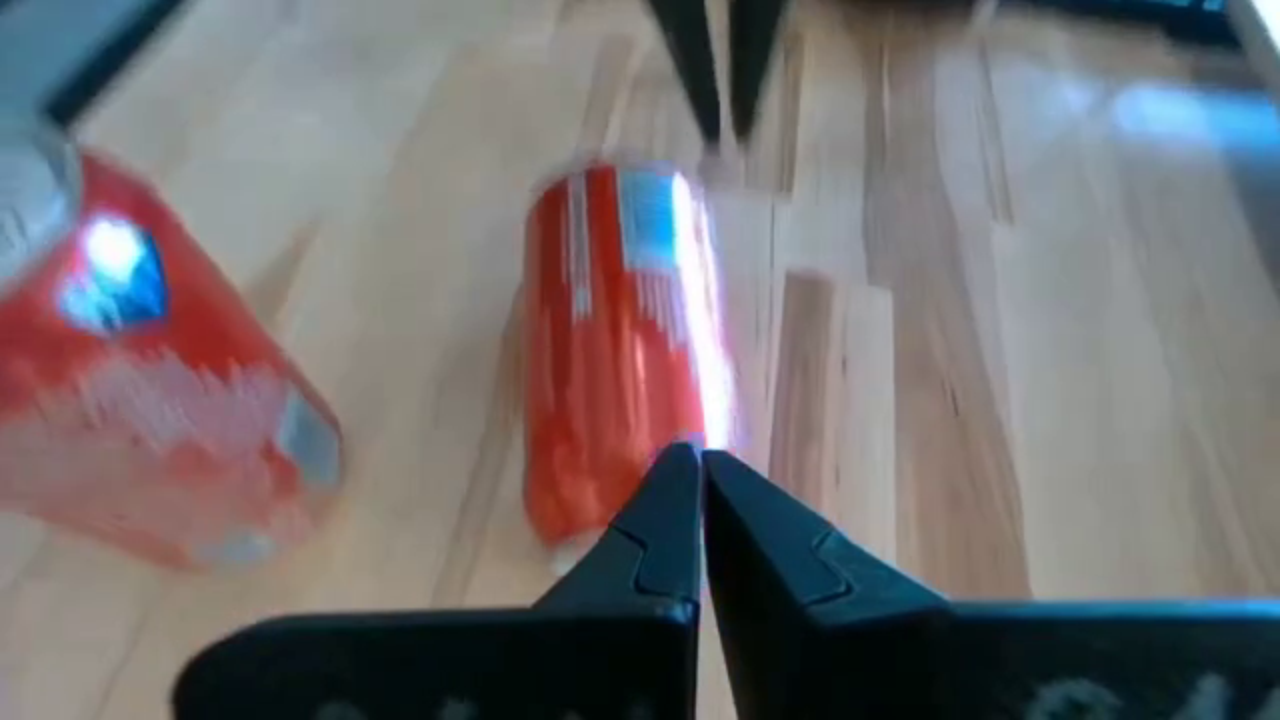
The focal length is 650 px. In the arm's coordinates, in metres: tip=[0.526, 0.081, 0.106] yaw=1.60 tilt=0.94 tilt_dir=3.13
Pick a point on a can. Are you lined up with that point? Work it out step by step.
Can: at (171, 441)
Going straight down, the gripper lands at: (667, 613)
Gap right in the picture ≈ -0.111 m
Gap up in the picture ≈ 0.016 m
Picture right, in the arm's axes = (cos(yaw), sin(yaw)) = (cos(1.60), sin(1.60)) = (-0.029, 1.000)
Picture up, in the arm's axes = (-sin(yaw), cos(yaw)) = (-1.000, -0.029)
Move = gap right * picture right + gap up * picture up = -0.111 * (-0.029, 1.000) + 0.016 * (-1.000, -0.029) = (-0.013, -0.111) m
New position = tip + move = (0.526, 0.081) + (-0.013, -0.111) = (0.513, -0.030) m
Distance to move = sqrt((-0.013)^2 + (-0.111)^2) = 0.112 m
Lined up (within 0.02 m)? 0.112 >= 0.02, so no
